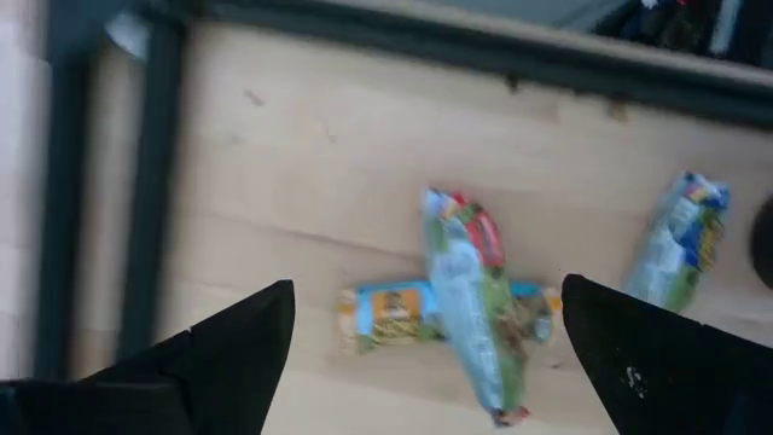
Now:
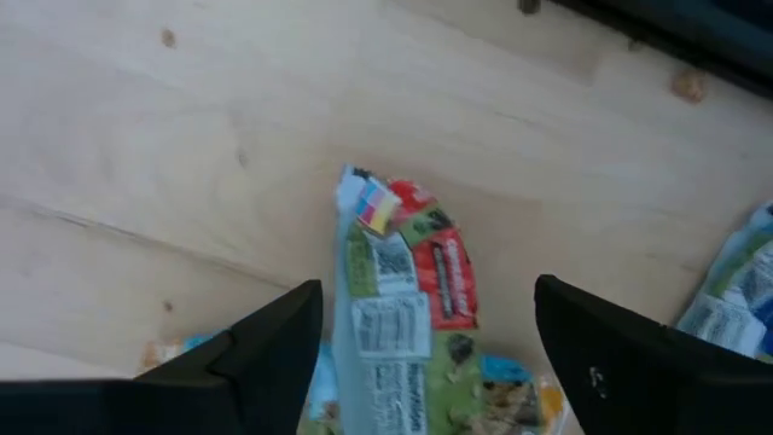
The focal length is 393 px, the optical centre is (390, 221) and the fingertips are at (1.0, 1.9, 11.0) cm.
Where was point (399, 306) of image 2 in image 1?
[462, 256]
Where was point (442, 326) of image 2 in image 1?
[486, 264]
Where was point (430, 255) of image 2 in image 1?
[475, 227]
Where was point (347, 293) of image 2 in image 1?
[433, 253]
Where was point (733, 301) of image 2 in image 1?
[665, 235]
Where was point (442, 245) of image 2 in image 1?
[480, 222]
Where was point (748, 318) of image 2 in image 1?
[672, 244]
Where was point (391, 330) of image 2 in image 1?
[460, 268]
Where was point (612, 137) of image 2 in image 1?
[575, 149]
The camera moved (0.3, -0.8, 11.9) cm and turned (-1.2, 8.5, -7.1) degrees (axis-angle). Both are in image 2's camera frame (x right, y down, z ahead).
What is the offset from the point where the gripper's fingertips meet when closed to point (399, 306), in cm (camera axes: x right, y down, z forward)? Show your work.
Same point in image 1: (462, 256)
Lens distortion: small
Corrected for the turn = (462, 256) rotated by (1.2, -8.5, 7.1) degrees = (399, 252)
Shift in y = 252 − 306 = -54 px
Pixels from centre = 252 − 221 = 31 px
Depth = (focal length × move down − pixels from centre × move ahead) / shift = (393 × (-0.8) − 31 × 11.9) / (-54) = (-314.4 − 368.9) / (-54) = -683.3 / (-54) = 12.7 cm
Right of the camera = (x − centre x) × depth / focal length = (399 − 390) × 12.7 / 393 = 0.3 cm
Down from the camera = (y − centre y) × depth / focal length = (306 − 221) × 12.7 / 393 = 2.7 cm
Offset = (right, down, depth) − fingertips = (0.3, 2.7, 12.7) − (1.0, 1.9, 11.0) = (-0.7, 0.8, 1.7) cm
Between the fingers? maybe
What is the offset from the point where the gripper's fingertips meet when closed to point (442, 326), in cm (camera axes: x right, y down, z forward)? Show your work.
Same point in image 1: (486, 264)
Lens distortion: small
Corrected for the turn = (486, 264) rotated by (1.2, -8.5, 7.1) degrees = (421, 262)
Shift in y = 262 − 326 = -64 px
Pixels from centre = 262 − 221 = 41 px
Depth = (focal length × move down − pixels from centre × move ahead) / shift = (393 × (-0.8) − 41 × 11.9) / (-64) = (-314.4 − 487.9) / (-64) = -802.3 / (-64) = 12.5 cm
Right of the camera = (x − centre x) × depth / focal length = (442 − 390) × 12.5 / 393 = 1.7 cm
Down from the camera = (y − centre y) × depth / focal length = (326 − 221) × 12.5 / 393 = 3.3 cm
Offset = (right, down, depth) − fingertips = (1.7, 3.3, 12.5) − (1.0, 1.9, 11.0) = (0.7, 1.4, 1.5) cm
Between the fingers? no
